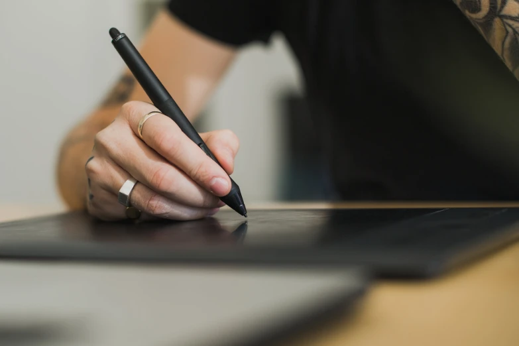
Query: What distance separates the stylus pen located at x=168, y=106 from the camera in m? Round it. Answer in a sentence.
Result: From where the picture was taken, the stylus pen located at x=168, y=106 is about 0.56 meters away.
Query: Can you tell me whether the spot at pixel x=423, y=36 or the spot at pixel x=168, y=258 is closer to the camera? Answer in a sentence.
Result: Of the spot at pixel x=423, y=36 and the spot at pixel x=168, y=258, the lower depth value goes to the spot at pixel x=168, y=258.
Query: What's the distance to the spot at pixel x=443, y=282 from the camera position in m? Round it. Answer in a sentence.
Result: The camera is separated from the spot at pixel x=443, y=282 by 0.36 meters.
